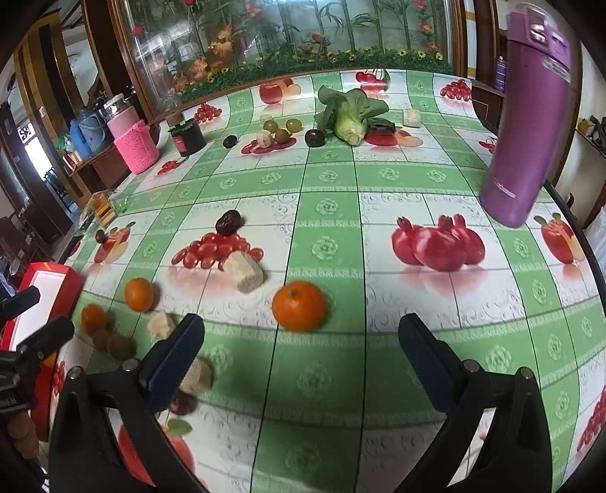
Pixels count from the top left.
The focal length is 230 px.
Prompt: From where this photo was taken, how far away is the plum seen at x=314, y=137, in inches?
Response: 11.4 inches

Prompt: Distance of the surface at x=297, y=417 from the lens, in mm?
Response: 109 millimeters

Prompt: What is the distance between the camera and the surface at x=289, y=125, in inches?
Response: 13.2 inches

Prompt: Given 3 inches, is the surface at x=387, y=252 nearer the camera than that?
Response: no

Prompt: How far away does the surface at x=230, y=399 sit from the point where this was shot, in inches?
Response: 4.7 inches

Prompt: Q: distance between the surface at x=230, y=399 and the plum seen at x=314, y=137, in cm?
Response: 30.5 centimeters

